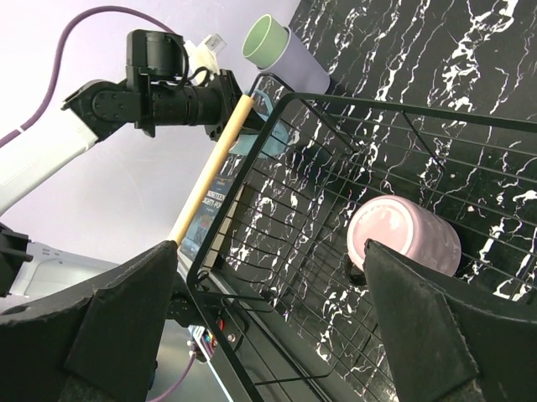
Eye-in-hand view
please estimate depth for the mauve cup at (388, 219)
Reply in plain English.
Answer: It's roughly 317 millimeters from the lens.
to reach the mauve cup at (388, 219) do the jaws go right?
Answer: Yep.
